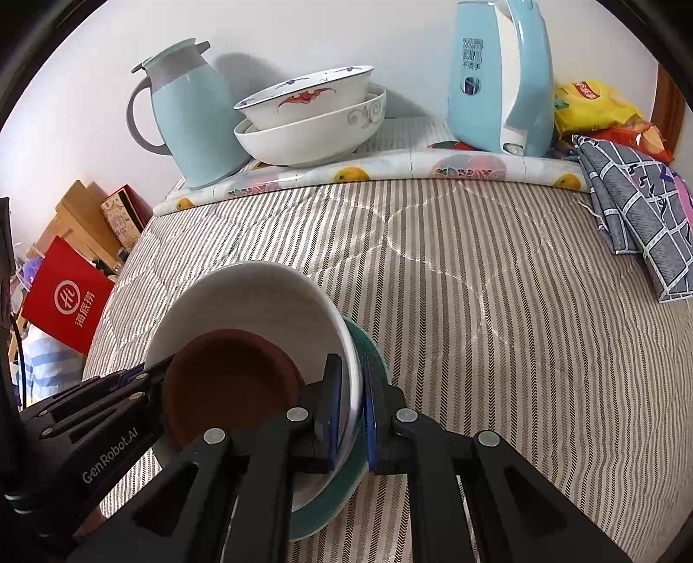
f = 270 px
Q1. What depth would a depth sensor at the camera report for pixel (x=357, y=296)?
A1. Estimated at 19.9 cm.

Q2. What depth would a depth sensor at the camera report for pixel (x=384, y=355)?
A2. Estimated at 17.1 cm.

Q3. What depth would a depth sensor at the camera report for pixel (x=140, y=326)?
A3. Estimated at 23.2 cm.

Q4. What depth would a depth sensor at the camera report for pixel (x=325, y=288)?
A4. Estimated at 20.8 cm.

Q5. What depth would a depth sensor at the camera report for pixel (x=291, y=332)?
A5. Estimated at 13.9 cm.

